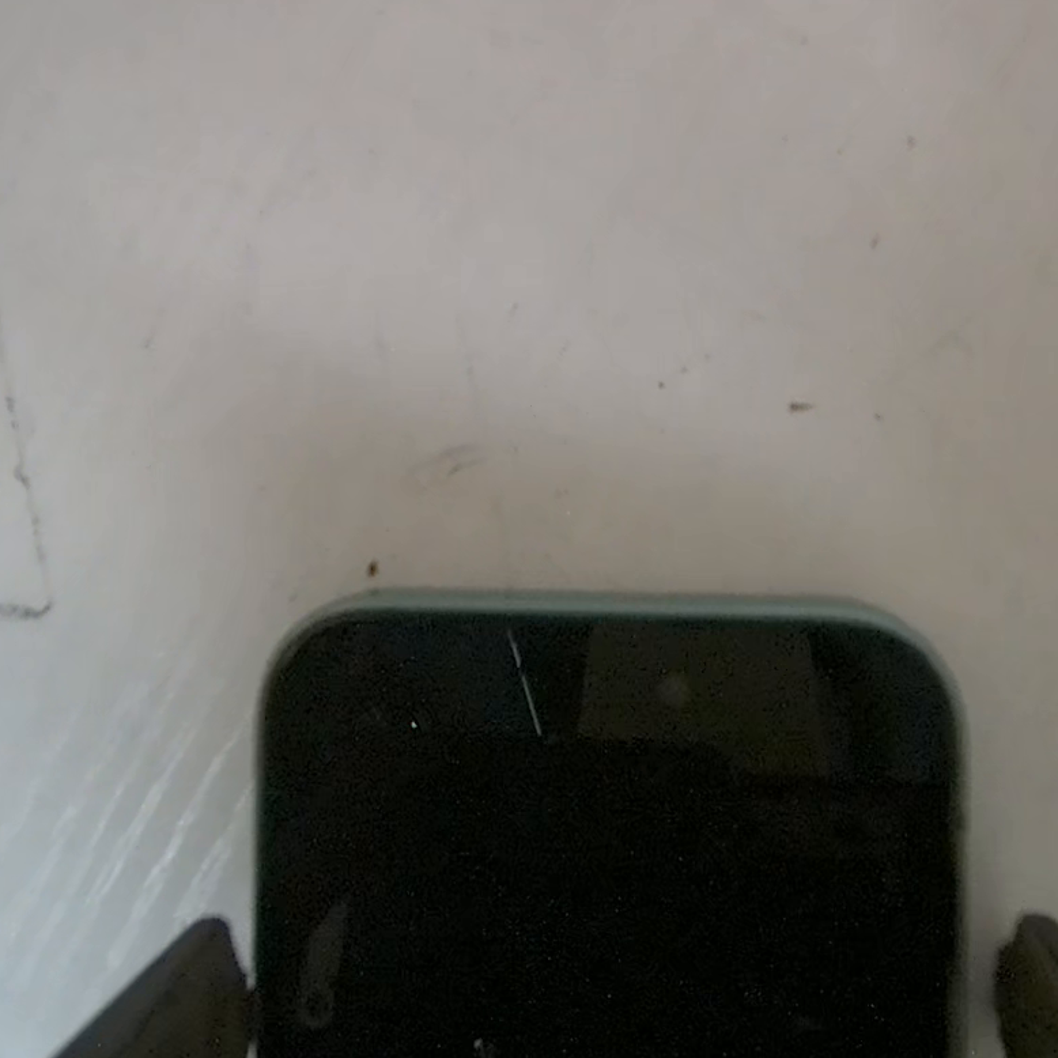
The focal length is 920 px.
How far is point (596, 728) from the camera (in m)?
0.096
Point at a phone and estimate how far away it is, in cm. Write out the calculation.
Location: (613, 820)
Endpoints: (256, 941), (958, 941)
Size in pixels = 958 − 256 = 702 px
Actual size ≈ 7.4 cm
Distance = focal length × actual size / size in pixels = 920 × 7.4 / 702 = 9.7 cm
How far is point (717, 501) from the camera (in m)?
0.100
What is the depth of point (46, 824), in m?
0.102
